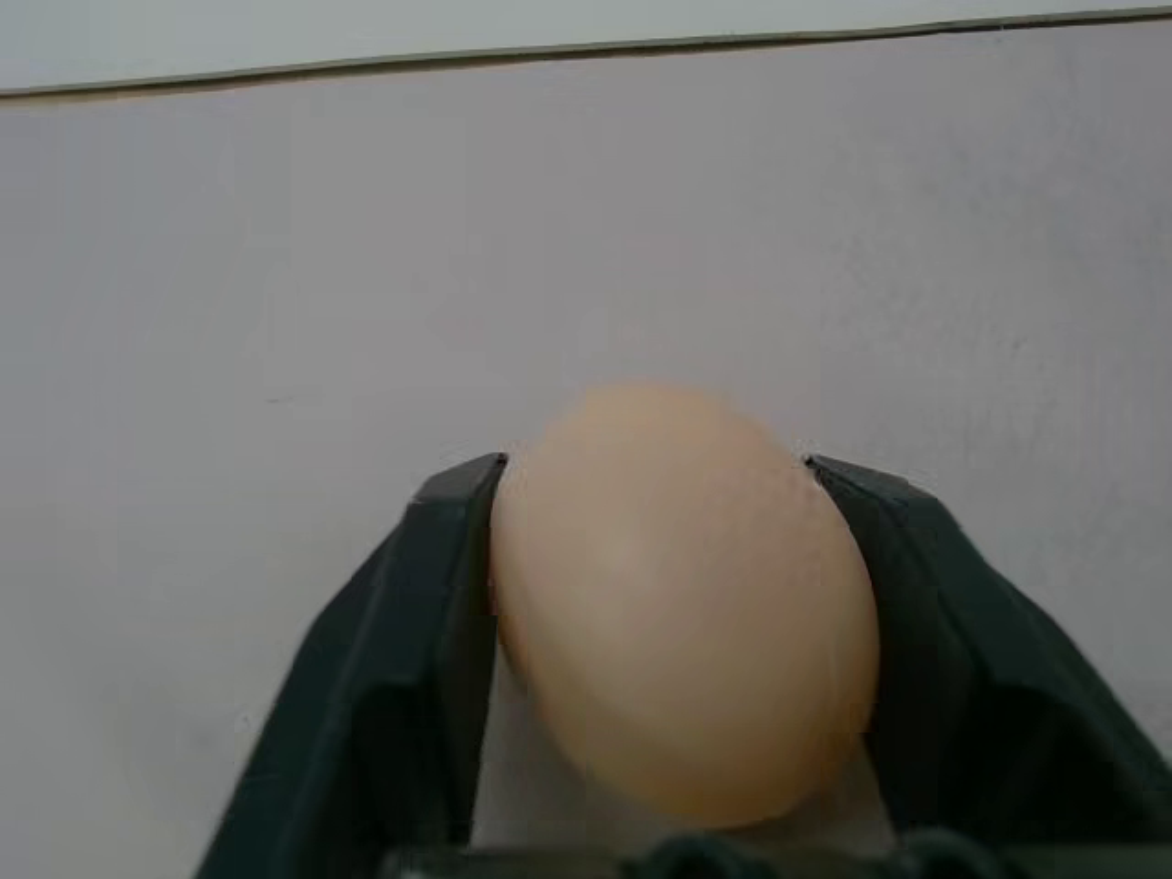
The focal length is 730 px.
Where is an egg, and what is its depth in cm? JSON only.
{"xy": [689, 632], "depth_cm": 6.5}
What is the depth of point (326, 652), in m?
0.063
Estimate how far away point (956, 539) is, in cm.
7.3
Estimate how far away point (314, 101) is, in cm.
17.0
